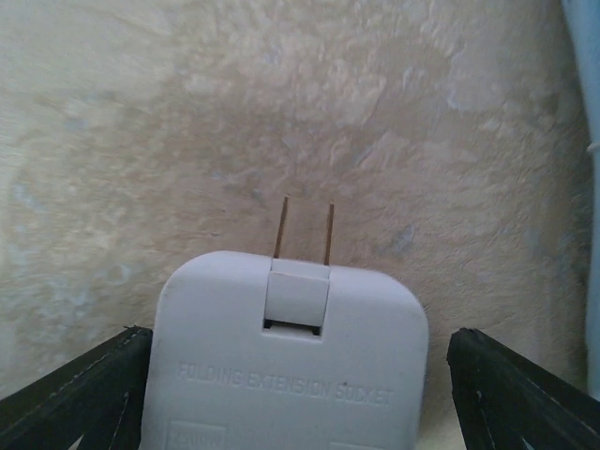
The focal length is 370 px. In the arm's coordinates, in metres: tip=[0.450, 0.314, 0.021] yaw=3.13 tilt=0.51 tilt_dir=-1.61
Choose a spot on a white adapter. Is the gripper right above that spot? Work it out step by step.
White adapter: pixel (277, 353)
Spot straight below the gripper: (302, 350)
Error right in the picture ≈ -0.006 m
Error up in the picture ≈ 0.003 m
Picture right, in the arm's axes = (cos(yaw), sin(yaw)) = (cos(3.13), sin(3.13)) = (-1.000, 0.012)
Picture up, in the arm's axes = (-sin(yaw), cos(yaw)) = (-0.012, -1.000)
Move = error right · picture right + error up · picture up = -0.006 · (-1.000, 0.012) + 0.003 · (-0.012, -1.000) = (0.006, -0.003) m
Goal = tip + move = (0.450, 0.314) + (0.006, -0.003) = (0.456, 0.311) m
Length of the move = √(0.006² + (-0.003)²) = 0.007 m
Lined up (within 0.02 m)? 0.007 < 0.02, so yes
